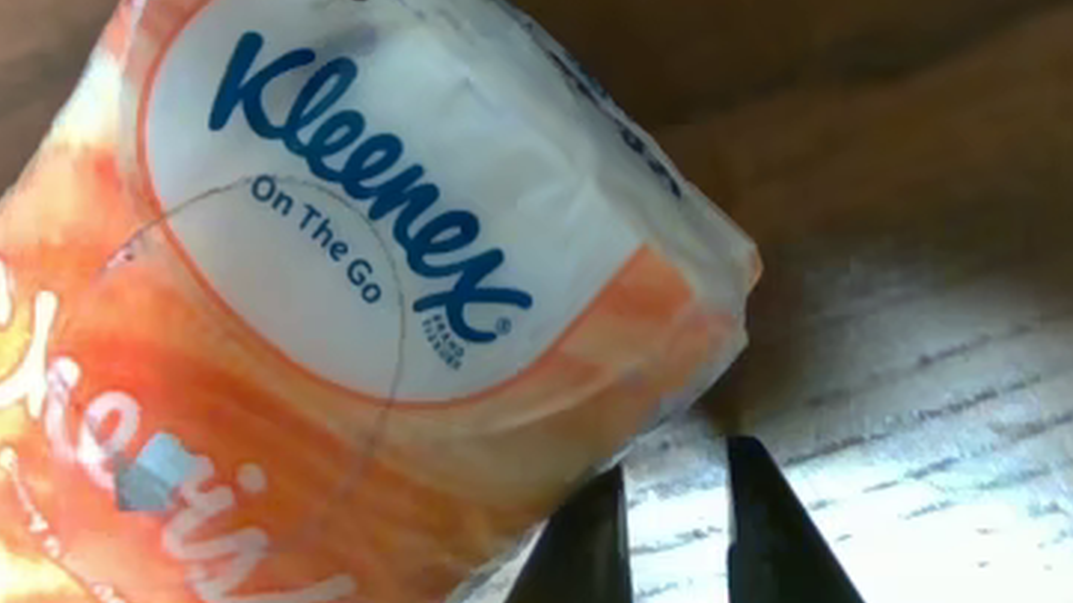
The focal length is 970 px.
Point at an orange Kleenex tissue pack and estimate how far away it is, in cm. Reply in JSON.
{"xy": [352, 283], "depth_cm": 7.0}
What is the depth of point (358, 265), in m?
0.070
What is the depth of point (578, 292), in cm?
7.1
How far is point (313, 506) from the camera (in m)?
0.073
